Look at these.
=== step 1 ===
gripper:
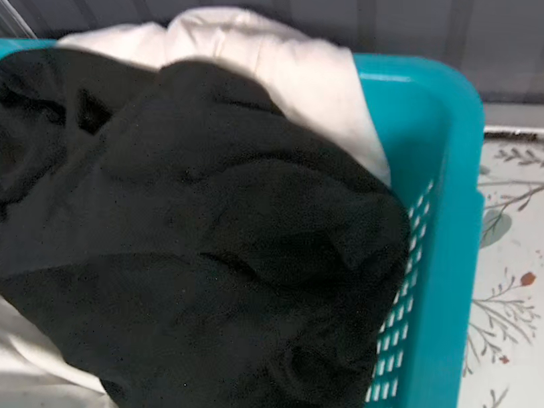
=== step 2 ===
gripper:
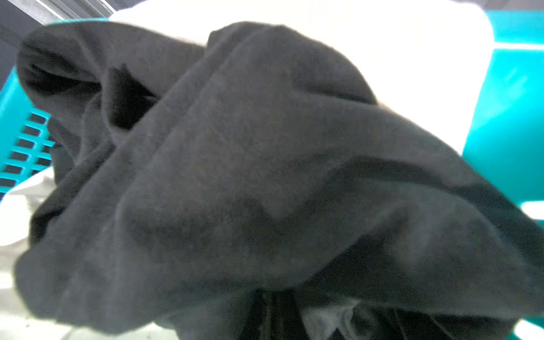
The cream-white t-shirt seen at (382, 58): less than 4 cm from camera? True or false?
false

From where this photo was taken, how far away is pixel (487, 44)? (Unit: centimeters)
Somewhere near 6.5 cm.

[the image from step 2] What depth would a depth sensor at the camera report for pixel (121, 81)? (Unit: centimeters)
Approximately 9.1 cm.

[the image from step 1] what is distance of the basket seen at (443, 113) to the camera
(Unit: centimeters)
The basket seen at (443, 113) sits about 21.2 cm away.

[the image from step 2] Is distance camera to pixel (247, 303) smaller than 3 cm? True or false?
false

